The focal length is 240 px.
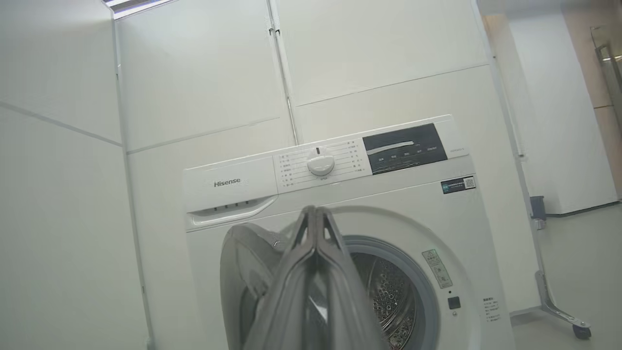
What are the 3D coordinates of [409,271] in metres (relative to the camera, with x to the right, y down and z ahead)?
(0.185, 0.181, 0.433)

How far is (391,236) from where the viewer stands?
437 millimetres

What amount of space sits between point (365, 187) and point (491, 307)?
0.308 m

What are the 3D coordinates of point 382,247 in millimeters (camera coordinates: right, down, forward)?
(134, 137, 435)

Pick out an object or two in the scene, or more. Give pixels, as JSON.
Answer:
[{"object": "white control dial", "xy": [320, 165]}]

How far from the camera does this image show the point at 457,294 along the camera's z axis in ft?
1.412

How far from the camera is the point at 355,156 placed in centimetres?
42.9

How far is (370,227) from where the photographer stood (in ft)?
1.431

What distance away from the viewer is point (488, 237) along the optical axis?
1.385 feet

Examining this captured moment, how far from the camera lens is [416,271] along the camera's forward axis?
1.423ft

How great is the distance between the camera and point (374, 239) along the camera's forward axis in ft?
1.433

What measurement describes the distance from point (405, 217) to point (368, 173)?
0.336 ft

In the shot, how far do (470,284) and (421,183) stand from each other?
20.0cm

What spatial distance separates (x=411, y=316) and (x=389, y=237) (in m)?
0.161

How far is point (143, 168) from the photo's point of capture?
972 millimetres
